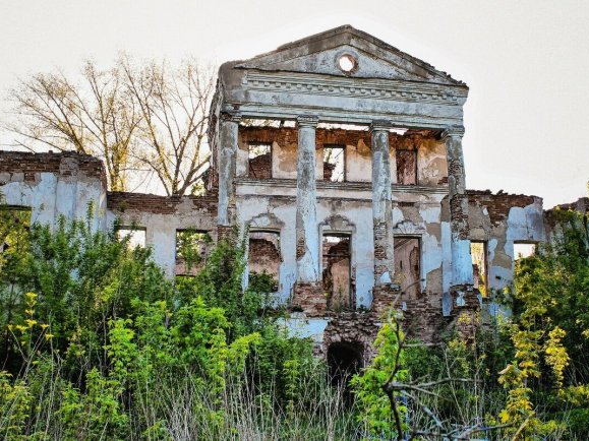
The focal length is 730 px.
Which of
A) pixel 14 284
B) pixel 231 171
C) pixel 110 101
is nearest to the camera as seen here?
pixel 14 284

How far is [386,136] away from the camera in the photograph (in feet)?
57.0

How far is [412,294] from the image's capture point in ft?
63.9

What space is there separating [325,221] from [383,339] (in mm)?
13048

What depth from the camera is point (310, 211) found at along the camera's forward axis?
1644cm

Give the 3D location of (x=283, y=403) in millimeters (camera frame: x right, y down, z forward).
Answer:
(-164, 2698, 10728)

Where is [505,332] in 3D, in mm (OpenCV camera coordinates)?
(4131, 2205, 14300)

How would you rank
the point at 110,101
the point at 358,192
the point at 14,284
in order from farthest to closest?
the point at 110,101 > the point at 358,192 > the point at 14,284

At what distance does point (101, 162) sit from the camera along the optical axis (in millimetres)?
17382

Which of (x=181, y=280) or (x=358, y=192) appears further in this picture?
(x=358, y=192)

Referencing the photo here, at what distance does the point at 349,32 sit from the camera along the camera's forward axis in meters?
17.4

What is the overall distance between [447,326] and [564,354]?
12.4 m

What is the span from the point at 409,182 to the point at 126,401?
1286 centimetres

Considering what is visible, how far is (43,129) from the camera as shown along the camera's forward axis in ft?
80.3

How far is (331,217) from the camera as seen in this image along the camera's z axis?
752 inches

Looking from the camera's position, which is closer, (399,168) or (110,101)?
(399,168)

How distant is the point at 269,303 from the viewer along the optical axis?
51.1 ft

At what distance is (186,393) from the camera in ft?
21.6

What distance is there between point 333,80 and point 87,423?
1211 cm

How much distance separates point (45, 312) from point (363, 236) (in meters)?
9.96

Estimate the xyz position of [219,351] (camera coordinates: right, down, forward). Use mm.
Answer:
(-827, 1437, 8028)

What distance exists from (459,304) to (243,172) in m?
6.51

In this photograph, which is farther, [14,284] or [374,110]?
[374,110]
